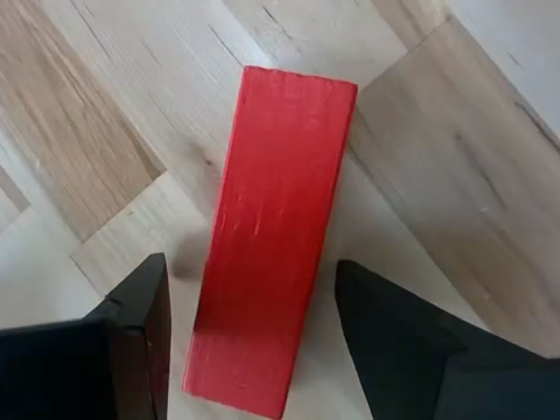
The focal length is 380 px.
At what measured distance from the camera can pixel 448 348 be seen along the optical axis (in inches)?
2.41

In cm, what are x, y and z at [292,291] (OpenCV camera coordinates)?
(0.3, 1.9, 8.8)

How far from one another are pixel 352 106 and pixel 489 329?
65mm

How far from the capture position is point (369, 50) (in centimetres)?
9.5

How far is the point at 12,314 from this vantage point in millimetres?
110

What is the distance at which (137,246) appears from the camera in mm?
105

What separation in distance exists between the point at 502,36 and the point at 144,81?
0.293 ft

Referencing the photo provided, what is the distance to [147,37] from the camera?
9.9cm

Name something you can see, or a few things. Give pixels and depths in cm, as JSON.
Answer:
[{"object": "long red rectangular block", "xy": [272, 228], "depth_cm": 8.7}]

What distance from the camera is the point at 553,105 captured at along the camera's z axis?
0.092m

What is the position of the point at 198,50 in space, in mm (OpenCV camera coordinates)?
(-22, -42, 98)

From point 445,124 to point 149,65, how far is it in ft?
0.254

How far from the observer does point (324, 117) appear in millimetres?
84

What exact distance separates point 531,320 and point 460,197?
0.035 m

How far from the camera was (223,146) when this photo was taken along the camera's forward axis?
0.100 meters
